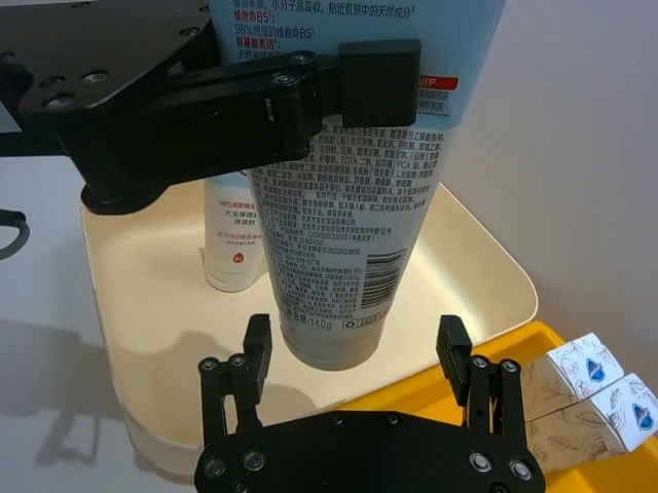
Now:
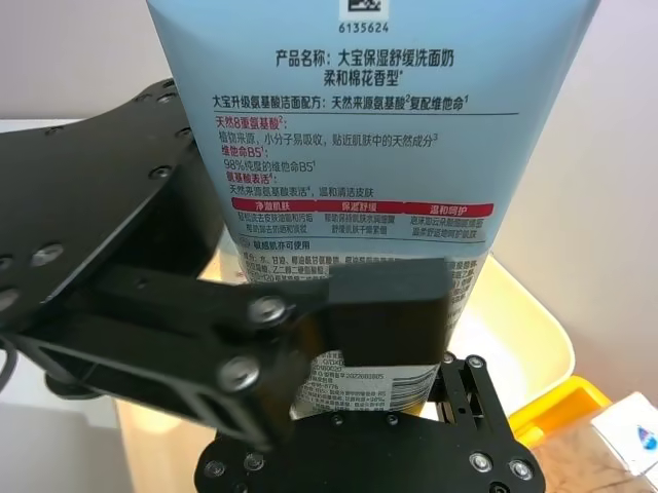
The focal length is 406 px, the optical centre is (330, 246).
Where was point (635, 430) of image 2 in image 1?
[585, 363]
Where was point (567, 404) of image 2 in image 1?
[527, 345]
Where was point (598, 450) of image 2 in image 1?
[551, 378]
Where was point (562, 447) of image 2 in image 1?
hidden
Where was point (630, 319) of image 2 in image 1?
[591, 268]
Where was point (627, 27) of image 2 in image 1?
out of view
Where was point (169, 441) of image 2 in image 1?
[145, 363]
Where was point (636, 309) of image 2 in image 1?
[598, 258]
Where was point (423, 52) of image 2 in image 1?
out of view
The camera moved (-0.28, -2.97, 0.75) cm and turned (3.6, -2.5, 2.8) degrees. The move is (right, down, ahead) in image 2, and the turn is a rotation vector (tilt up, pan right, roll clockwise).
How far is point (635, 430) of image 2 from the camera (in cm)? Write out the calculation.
Match in image 1: (585, 363)
Lens distortion: small
Corrected for the turn = (585, 363) rotated by (-3.6, 2.5, -2.8) degrees = (622, 381)
Shift in y = 381 - 430 = -49 px
Pixels from centre = 381 - 246 = 135 px
Depth = (focal length * move down - pixels from centre * move ahead) / shift = (406 * (-2.97) - 135 * 0.75) / (-49) = (-1205.82 - 101.25) / (-49) = -1307.07 / (-49) = 26.7 cm
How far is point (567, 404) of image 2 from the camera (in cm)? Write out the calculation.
Match in image 1: (527, 345)
Lens distortion: small
Corrected for the turn = (527, 345) rotated by (-3.6, 2.5, -2.8) degrees = (558, 364)
Shift in y = 364 - 404 = -40 px
Pixels from centre = 364 - 246 = 118 px
Depth = (focal length * move down - pixels from centre * move ahead) / shift = (406 * (-2.97) - 118 * 0.75) / (-40) = (-1205.82 - 88.5) / (-40) = -1294.32 / (-40) = 32.4 cm
